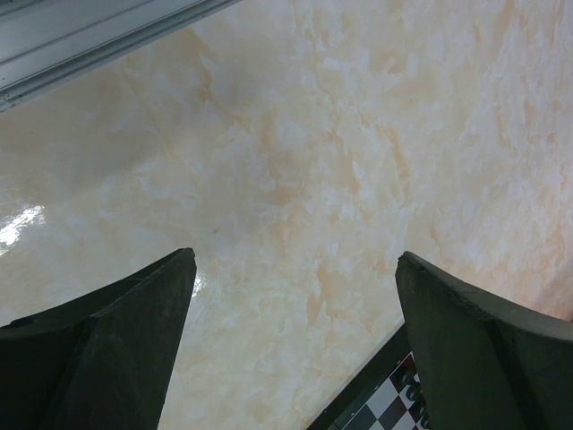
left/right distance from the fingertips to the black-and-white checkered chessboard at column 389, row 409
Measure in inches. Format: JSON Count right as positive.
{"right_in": 3.7}
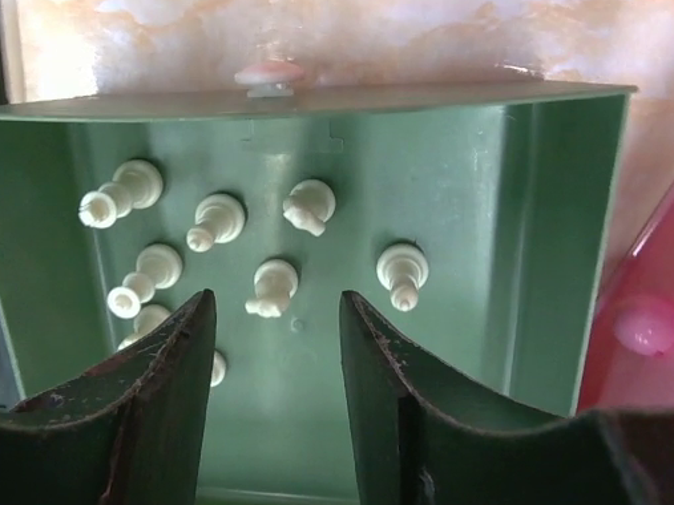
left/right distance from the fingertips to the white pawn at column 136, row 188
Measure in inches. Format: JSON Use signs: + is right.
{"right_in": -2.1}
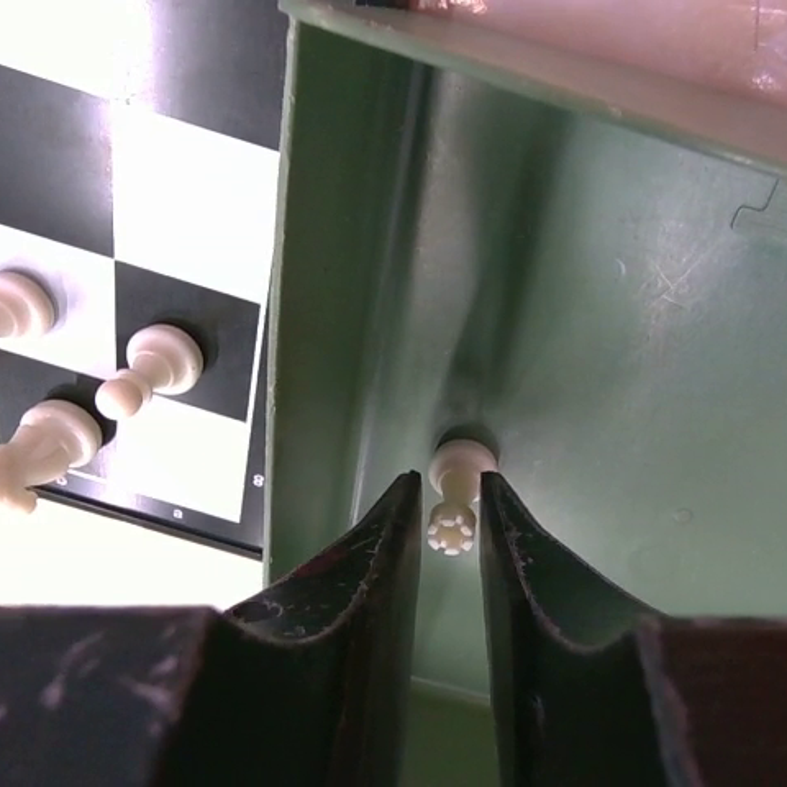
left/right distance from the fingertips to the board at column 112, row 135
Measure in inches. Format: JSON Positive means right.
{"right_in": -2.5}
